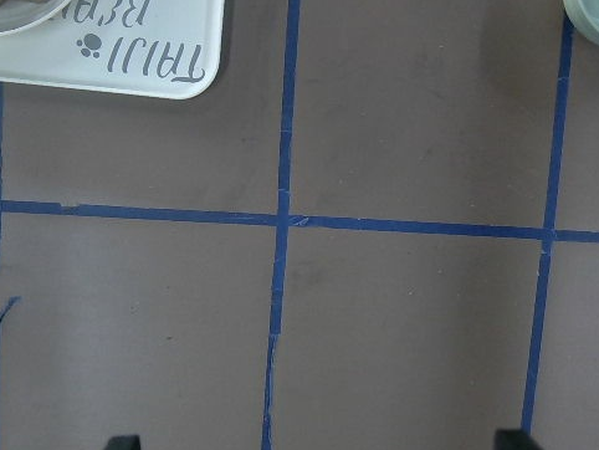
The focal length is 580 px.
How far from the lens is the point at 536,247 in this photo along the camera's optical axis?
0.52 m

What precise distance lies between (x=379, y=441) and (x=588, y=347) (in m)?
0.21

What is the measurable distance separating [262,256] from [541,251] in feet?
0.81

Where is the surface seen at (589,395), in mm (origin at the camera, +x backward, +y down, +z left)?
(-538, 157, -266)

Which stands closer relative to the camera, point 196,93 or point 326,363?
point 196,93

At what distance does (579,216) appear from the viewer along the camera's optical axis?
1.713ft

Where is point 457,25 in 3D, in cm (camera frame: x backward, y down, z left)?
(-49.7, -16.8, -13.3)

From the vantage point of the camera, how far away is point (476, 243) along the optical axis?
1.689 ft

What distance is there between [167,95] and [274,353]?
239 mm

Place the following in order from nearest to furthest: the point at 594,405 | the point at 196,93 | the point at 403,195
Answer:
the point at 196,93
the point at 403,195
the point at 594,405

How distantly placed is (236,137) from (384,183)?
5.22 inches

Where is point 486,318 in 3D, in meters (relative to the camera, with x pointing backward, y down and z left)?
(-0.522, 0.084, -0.166)

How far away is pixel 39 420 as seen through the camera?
0.49 meters

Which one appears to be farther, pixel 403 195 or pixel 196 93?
pixel 403 195

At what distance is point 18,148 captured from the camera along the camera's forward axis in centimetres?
46.9

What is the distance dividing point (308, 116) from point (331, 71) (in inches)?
1.63

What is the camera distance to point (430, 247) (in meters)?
0.51

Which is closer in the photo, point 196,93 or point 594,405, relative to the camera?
point 196,93

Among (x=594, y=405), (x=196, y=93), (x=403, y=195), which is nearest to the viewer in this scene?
(x=196, y=93)

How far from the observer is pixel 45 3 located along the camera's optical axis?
45.0 cm

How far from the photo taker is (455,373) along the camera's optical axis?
0.52 metres

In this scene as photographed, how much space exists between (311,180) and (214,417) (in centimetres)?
22.5

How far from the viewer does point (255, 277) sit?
0.50m
